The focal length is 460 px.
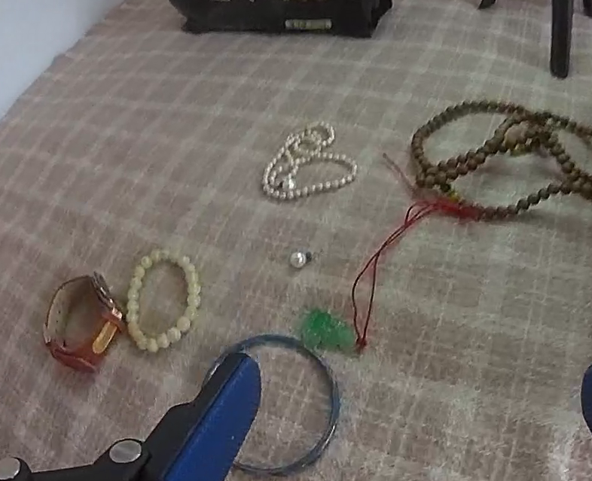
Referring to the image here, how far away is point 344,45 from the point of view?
0.39 meters

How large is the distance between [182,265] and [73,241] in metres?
0.11

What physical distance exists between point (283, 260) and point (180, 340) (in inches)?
2.89

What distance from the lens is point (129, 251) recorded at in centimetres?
29.6

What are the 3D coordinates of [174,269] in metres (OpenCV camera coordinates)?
(-0.075, 0.017, 0.276)

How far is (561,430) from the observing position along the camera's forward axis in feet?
0.54

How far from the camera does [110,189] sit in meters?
0.34

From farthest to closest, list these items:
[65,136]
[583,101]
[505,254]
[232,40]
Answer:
[232,40] > [65,136] > [583,101] > [505,254]

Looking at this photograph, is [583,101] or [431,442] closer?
[431,442]

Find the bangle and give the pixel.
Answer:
[293, 408]

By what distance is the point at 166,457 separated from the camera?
78 mm

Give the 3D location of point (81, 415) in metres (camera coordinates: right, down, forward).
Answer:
(-0.129, 0.098, 0.234)

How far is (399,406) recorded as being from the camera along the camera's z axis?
19.5 cm

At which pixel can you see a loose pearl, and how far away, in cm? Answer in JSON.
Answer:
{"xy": [299, 259], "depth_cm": 25.0}

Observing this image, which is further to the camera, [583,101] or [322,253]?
[583,101]

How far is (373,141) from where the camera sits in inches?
11.73

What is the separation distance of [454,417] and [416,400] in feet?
0.06

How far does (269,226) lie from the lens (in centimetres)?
27.6

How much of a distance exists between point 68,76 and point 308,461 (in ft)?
1.66
